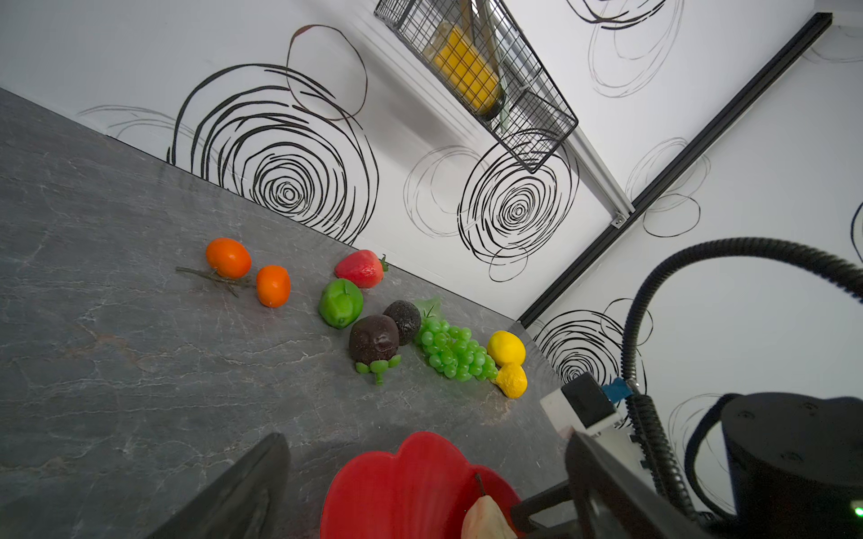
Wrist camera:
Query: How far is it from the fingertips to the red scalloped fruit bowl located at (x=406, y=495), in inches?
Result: About 8.0 inches
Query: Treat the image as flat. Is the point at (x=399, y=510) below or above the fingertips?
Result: Below
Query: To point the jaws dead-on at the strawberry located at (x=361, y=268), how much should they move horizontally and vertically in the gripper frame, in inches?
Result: Left 3.9 inches and down 4.4 inches
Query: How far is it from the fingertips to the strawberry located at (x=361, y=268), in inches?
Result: About 15.3 inches
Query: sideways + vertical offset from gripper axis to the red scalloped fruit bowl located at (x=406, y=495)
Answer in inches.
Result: Left 0.7 inches and down 7.2 inches
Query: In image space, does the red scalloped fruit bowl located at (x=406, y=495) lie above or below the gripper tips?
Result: Below
